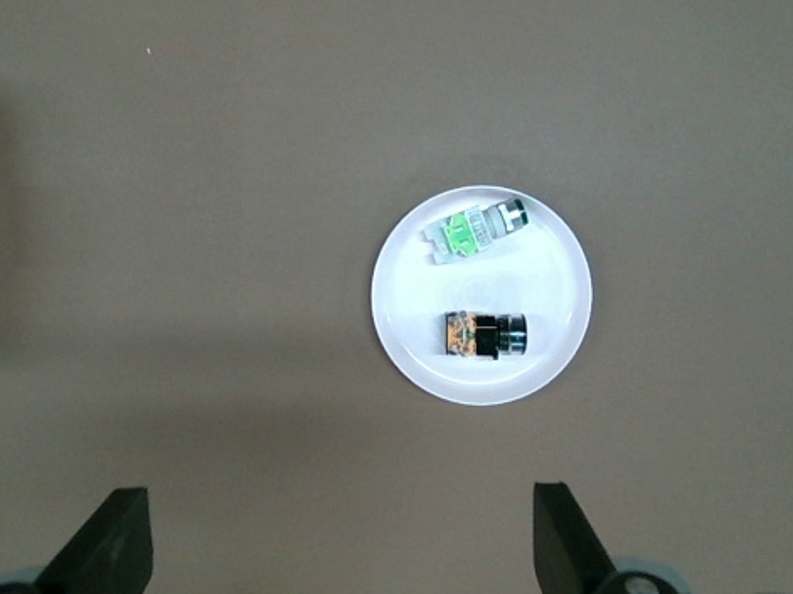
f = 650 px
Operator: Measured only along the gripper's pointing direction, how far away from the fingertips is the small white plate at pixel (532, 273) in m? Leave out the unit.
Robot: 0.394
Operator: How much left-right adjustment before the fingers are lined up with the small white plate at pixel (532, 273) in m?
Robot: right by 0.141
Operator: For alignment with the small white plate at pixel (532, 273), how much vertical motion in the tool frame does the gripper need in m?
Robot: up by 0.003
